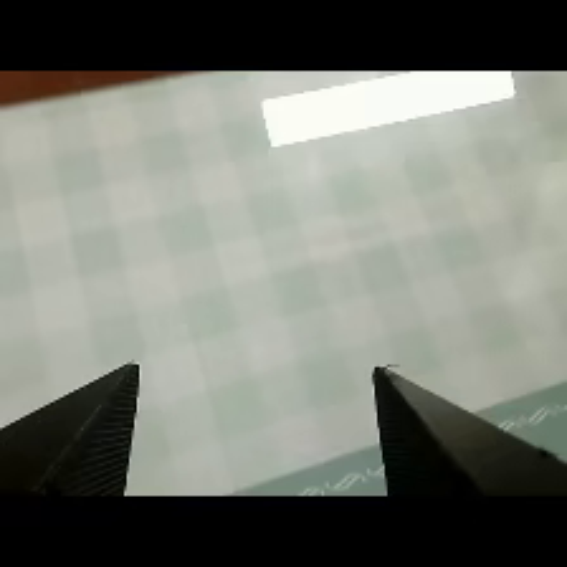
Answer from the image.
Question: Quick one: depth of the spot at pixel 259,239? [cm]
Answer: I'd estimate 52.3 cm.

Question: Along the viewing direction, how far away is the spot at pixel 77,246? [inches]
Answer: Looks like 19.8 in.

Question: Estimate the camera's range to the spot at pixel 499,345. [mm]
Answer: Roughly 514 mm from the viewpoint.

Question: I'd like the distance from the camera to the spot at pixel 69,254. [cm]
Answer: Close to 50.1 cm.

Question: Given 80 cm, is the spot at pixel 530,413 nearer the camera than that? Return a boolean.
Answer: True

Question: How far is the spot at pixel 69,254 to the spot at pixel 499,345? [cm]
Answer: The distance is about 36.8 cm.

